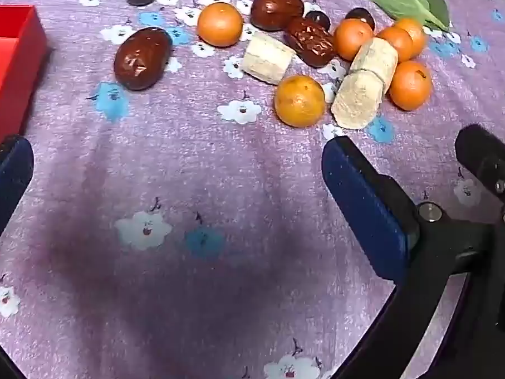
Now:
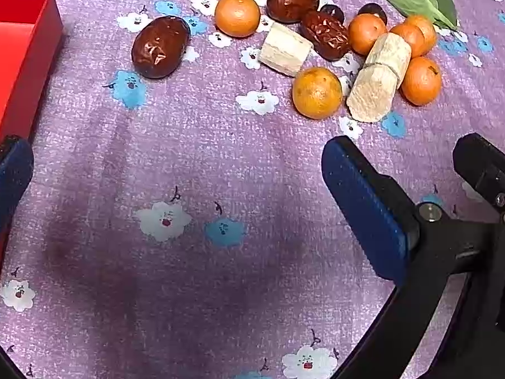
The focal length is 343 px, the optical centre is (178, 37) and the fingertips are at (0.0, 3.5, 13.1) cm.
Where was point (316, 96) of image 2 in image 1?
[297, 105]
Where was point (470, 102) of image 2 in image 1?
[462, 105]
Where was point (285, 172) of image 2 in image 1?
[266, 181]
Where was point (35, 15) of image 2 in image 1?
[18, 30]
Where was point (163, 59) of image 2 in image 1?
[144, 71]
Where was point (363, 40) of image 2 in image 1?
[349, 45]
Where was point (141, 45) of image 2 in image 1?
[122, 57]
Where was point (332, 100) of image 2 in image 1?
[315, 108]
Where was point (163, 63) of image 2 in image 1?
[145, 75]
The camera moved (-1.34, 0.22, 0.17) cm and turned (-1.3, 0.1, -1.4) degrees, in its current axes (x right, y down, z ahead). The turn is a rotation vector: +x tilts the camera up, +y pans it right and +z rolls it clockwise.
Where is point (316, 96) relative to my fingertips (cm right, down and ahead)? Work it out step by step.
In image 1: (297, 105)
Lens distortion: too large to triangulate
Depth by eye ≈ 19.4 cm
Right of the camera ≈ 8.4 cm
Down from the camera ≈ 3.6 cm
From the fingertips = (right, down, depth) - fingertips = (8.4, 3.6, 19.4) - (0.0, 3.5, 13.1) = (8.4, 0.1, 6.3) cm
Between the fingers? no
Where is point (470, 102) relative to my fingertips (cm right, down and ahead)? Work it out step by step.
In image 1: (462, 105)
Lens distortion: too large to triangulate
Depth by eye ≈ 21.4 cm
Right of the camera ≈ 25.5 cm
Down from the camera ≈ 5.7 cm
From the fingertips = (right, down, depth) - fingertips = (25.5, 5.7, 21.4) - (0.0, 3.5, 13.1) = (25.5, 2.2, 8.3) cm
Between the fingers? no
